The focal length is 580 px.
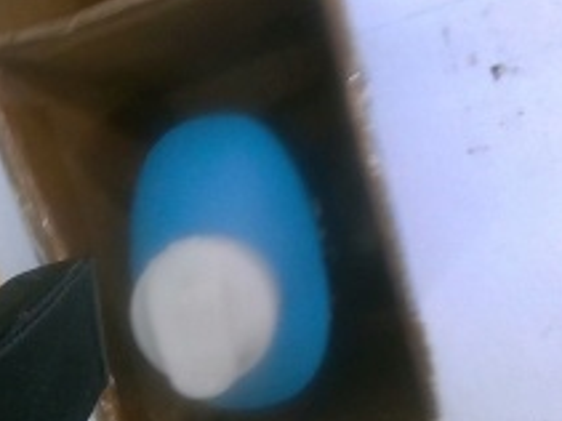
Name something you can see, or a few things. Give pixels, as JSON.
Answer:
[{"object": "blue bottle", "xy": [230, 265]}]

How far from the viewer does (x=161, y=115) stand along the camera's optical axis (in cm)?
29.6

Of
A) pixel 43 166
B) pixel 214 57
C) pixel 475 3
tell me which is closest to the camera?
pixel 43 166

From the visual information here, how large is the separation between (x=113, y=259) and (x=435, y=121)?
18.6 cm

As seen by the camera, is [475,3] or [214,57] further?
[475,3]

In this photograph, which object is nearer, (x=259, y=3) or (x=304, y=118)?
(x=259, y=3)

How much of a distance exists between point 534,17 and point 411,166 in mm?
97

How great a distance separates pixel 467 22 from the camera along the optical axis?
0.30 m

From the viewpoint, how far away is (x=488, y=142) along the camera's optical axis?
0.30 m

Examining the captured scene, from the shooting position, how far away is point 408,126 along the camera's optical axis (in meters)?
0.31

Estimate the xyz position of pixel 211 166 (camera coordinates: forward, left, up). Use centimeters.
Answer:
(15.9, 1.9, 1.2)

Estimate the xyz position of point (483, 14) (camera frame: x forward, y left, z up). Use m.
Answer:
(0.297, -0.104, 0.100)

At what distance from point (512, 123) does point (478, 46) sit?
44 millimetres

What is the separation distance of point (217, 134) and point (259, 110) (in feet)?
0.49

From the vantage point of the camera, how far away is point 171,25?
0.18m

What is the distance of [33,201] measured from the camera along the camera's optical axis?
164 mm

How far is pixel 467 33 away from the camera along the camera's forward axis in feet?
0.98

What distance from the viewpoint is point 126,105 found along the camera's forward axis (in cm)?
25.4
